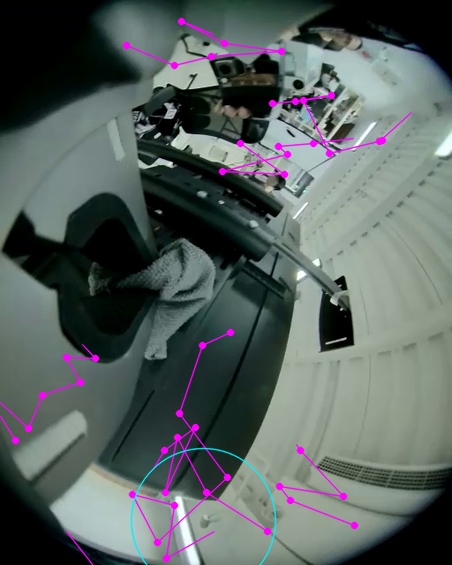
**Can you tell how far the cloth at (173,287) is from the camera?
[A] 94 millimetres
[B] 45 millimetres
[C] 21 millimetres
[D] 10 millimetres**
[A] 94 millimetres

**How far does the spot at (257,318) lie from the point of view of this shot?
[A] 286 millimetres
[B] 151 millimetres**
[A] 286 millimetres

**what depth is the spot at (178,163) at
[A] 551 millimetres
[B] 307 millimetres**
[B] 307 millimetres

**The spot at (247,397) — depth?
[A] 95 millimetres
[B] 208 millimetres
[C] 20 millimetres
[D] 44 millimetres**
[B] 208 millimetres

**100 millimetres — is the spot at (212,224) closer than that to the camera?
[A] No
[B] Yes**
[A] No

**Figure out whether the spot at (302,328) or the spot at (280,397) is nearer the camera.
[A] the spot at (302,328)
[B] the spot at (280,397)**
[B] the spot at (280,397)

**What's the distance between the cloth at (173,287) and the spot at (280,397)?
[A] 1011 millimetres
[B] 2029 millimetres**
[B] 2029 millimetres

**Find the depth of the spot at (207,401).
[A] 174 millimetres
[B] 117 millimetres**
[A] 174 millimetres

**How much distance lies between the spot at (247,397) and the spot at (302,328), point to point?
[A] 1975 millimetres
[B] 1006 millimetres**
[A] 1975 millimetres

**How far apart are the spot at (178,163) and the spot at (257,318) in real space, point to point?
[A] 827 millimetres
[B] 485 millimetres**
[B] 485 millimetres

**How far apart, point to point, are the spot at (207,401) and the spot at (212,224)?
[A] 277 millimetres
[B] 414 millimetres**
[A] 277 millimetres

